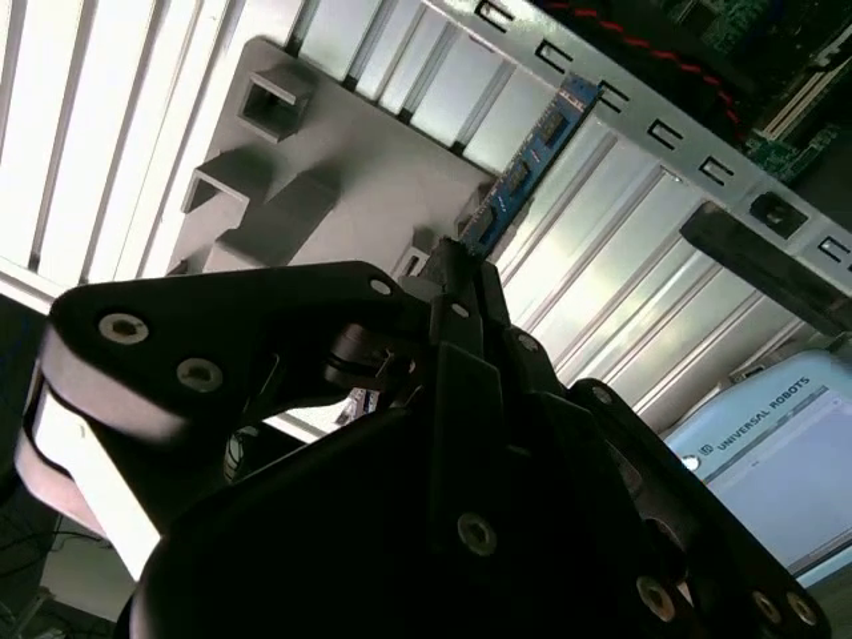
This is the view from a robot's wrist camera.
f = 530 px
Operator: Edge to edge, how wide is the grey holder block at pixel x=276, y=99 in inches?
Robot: 1.5
